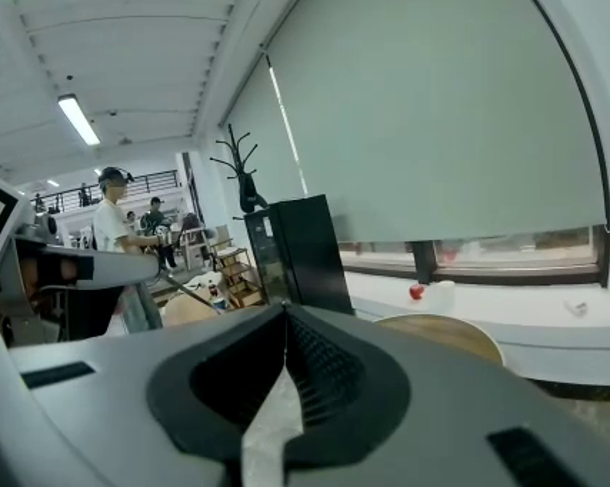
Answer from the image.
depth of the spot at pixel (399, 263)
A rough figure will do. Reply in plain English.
The spot at pixel (399, 263) sits about 1.5 m away.
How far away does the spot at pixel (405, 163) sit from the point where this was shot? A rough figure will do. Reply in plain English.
Around 1.0 m.
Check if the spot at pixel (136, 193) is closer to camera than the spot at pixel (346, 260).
no
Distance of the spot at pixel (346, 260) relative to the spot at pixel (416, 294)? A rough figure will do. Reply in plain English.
Best guess: 0.9 m.
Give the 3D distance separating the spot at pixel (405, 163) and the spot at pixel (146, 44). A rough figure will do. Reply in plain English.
I get 2.5 m.
